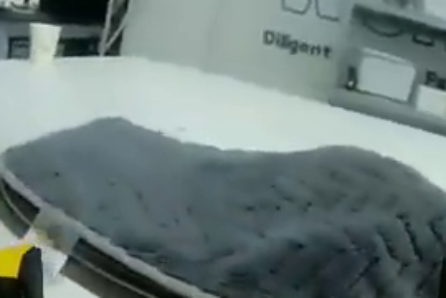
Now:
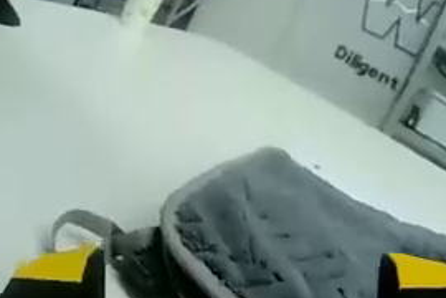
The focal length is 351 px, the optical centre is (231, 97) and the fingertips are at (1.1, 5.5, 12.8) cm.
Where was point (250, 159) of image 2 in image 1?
[79, 130]
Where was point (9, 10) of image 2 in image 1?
out of view
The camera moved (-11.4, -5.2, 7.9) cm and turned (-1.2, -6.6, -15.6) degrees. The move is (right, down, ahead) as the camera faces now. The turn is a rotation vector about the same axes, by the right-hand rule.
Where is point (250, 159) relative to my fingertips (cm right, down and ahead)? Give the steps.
Match in image 1: (79, 130)
Lens distortion: too large to triangulate
Depth by eye ≈ 22.7 cm
Right of the camera = (x - centre x) · depth / focal length = (250 - 231) · 22.7 / 351 = 1.2 cm
Down from the camera = (y - centre y) · depth / focal length = (159 - 97) · 22.7 / 351 = 4.0 cm
From the fingertips = (right, down, depth) - fingertips = (1.2, 4.0, 22.7) - (1.1, 5.5, 12.8) = (0.1, -1.5, 9.9) cm
Would the fingertips close on that exact spot? no
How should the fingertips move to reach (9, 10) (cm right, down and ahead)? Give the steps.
Match in image 1: out of view, so can't triangulate
Depth by eye ≈ 20.0 cm
Right of the camera ≈ -15.2 cm
Down from the camera ≈ -5.9 cm
From the fingertips = (right, down, depth) - fingertips = (-15.2, -5.9, 20.0) - (1.1, 5.5, 12.8) = (-16.3, -11.4, 7.2) cm
Would the fingertips close on that exact spot? no
